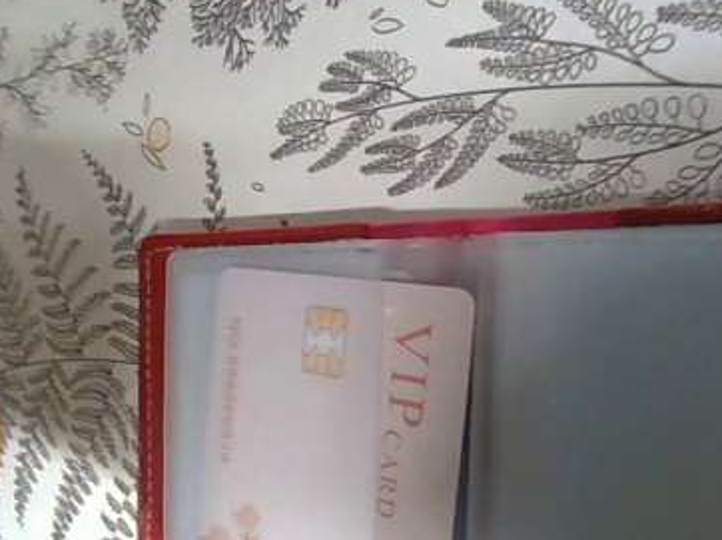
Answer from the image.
[request] From the camera, how far is pixel (186, 230)? Tell me briefly.
[reply] Pixel (186, 230) sits 166mm from the camera.
[request] Give me the range from the camera to pixel (232, 196). Tell me briefly.
[reply] The z-distance from the camera to pixel (232, 196) is 158mm.
[request] So how far away from us is pixel (172, 447) in this picture? Tell me briefly.
[reply] Along the camera's viewing axis, pixel (172, 447) is 153mm out.
[request] From this vantage point, how far off is pixel (613, 465)? Tell me briefly.
[reply] The z-distance from the camera to pixel (613, 465) is 105mm.
[request] Of the two, pixel (208, 471) and pixel (487, 363), which is closest to the camera? Tell me briefly.
[reply] Looking at pixel (208, 471) and pixel (487, 363), what sits nearer the lens is pixel (487, 363).
[request] depth of pixel (262, 395)
Tell me briefly.
[reply] The distance between the lens and pixel (262, 395) is 142mm.
[request] How much distance lies between pixel (613, 465) and pixel (487, 363), point to point? Tell me briefly.
[reply] The distance separating pixel (613, 465) and pixel (487, 363) is roughly 23mm.
